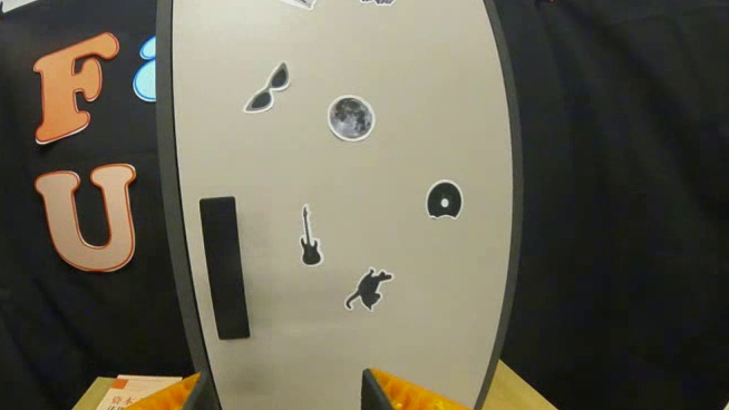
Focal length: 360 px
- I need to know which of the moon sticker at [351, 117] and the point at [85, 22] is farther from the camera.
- The point at [85, 22].
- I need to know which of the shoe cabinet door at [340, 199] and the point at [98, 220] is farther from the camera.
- The point at [98, 220].
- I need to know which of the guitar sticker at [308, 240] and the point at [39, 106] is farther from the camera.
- The point at [39, 106].
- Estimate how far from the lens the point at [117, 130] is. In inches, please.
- 27.0 inches.
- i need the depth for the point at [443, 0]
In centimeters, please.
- 34.1 centimeters.
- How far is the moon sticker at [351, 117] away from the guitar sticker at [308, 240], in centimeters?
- 13.3 centimeters.
